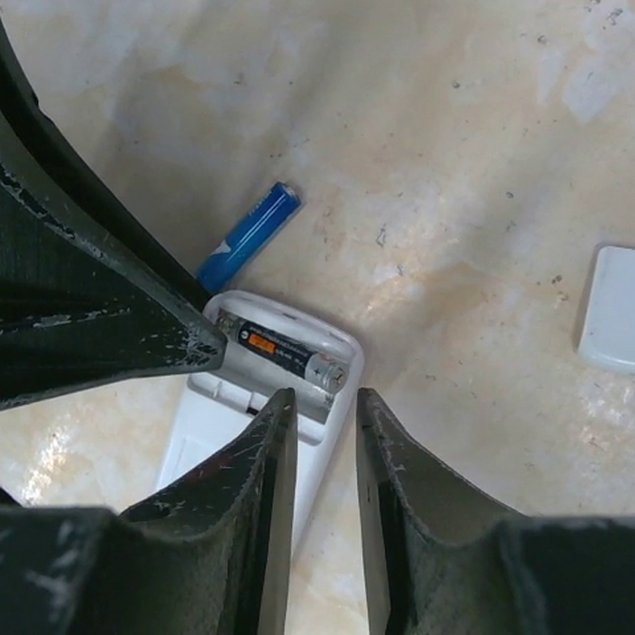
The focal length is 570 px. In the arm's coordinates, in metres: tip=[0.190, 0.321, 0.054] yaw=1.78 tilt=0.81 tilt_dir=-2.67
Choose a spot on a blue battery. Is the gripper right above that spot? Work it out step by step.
Blue battery: at (250, 234)
Where the gripper would land: (353, 379)
Error right in the picture ~ -0.035 m
Error up in the picture ~ 0.044 m
Picture right, in the arm's axes = (cos(yaw), sin(yaw)) = (cos(1.78), sin(1.78)) = (-0.208, 0.978)
Picture up, in the arm's axes = (-sin(yaw), cos(yaw)) = (-0.978, -0.208)
Move = error right * picture right + error up * picture up = -0.035 * (-0.208, 0.978) + 0.044 * (-0.978, -0.208) = (-0.036, -0.043) m
Target = tip + move = (0.190, 0.321) + (-0.036, -0.043) = (0.154, 0.278) m
Distance to move = sqrt((-0.036)**2 + (-0.043)**2) = 0.056 m
Lined up (within 0.02 m)? 0.056 >= 0.02, so no
